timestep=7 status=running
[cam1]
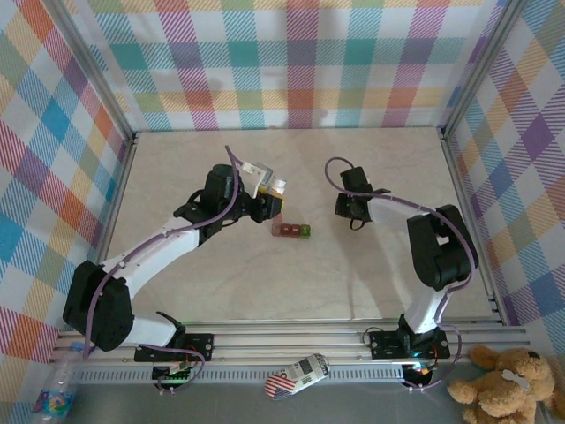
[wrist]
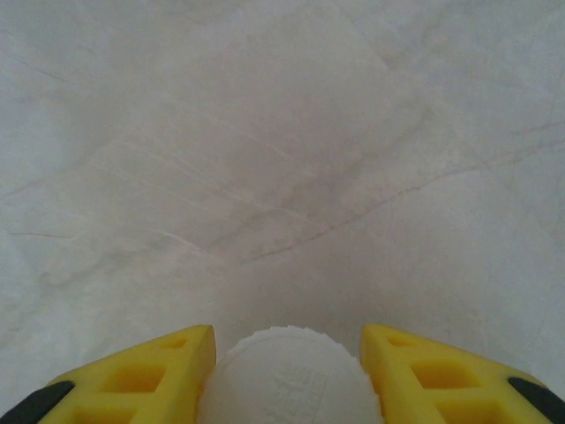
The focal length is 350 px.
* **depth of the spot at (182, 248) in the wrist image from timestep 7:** 124 millimeters
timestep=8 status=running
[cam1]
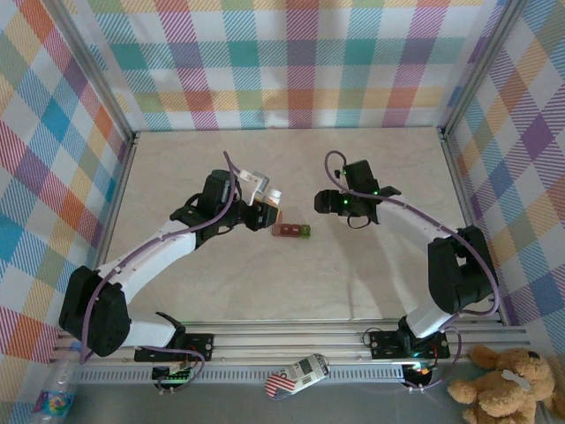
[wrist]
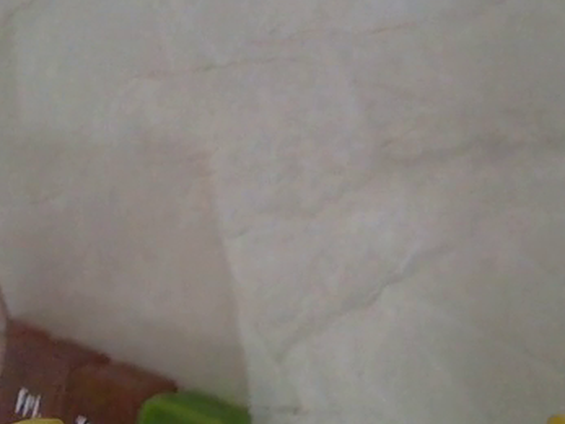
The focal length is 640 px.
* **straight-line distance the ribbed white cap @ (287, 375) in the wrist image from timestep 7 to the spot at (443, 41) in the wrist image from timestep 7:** 115 millimeters
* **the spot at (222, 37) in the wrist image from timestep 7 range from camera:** 127 millimeters
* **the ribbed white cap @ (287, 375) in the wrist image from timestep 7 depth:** 75 millimeters
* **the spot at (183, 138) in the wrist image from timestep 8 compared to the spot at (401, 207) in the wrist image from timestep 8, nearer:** the spot at (401, 207) in the wrist image from timestep 8
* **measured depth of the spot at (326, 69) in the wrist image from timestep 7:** 121 millimeters
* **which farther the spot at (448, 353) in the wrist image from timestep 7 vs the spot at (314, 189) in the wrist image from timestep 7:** the spot at (314, 189) in the wrist image from timestep 7
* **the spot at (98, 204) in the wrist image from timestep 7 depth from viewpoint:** 130 millimeters
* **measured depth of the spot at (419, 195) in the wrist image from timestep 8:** 186 millimeters
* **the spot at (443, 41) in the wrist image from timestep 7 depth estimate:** 116 millimeters
